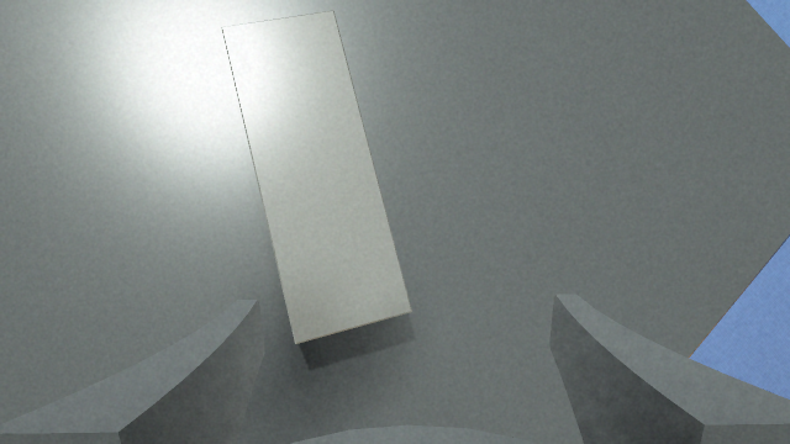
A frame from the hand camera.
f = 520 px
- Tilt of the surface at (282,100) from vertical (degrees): 90
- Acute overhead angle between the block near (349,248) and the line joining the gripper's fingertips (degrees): 76
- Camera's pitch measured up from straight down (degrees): 13
